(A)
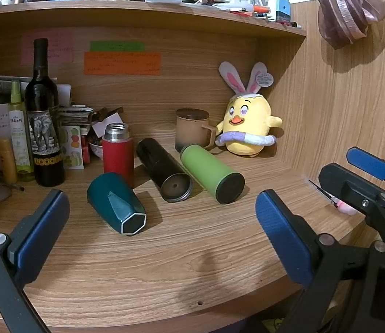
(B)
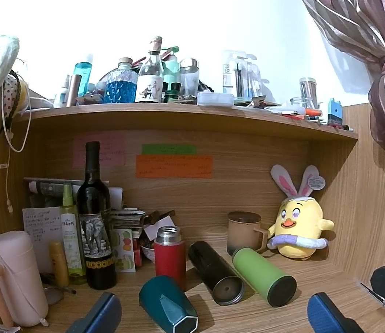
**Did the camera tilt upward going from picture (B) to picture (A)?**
no

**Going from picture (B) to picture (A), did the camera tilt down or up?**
down

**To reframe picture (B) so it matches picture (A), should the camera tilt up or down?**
down

